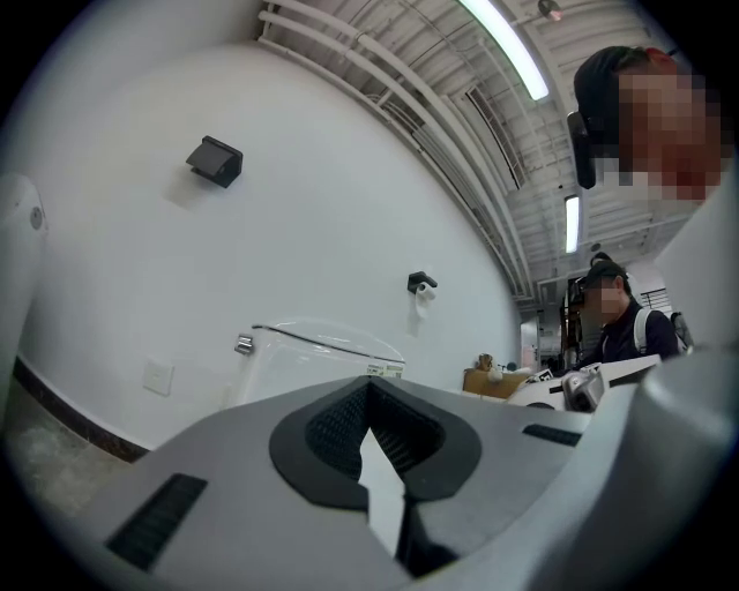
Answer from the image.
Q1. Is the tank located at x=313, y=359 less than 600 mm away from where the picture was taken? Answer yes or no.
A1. yes

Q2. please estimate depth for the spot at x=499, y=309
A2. roughly 2226 mm

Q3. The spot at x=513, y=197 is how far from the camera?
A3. roughly 1891 mm

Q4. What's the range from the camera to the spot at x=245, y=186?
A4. roughly 509 mm

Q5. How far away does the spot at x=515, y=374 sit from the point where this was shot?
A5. roughly 937 mm

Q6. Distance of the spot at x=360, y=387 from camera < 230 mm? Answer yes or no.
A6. yes

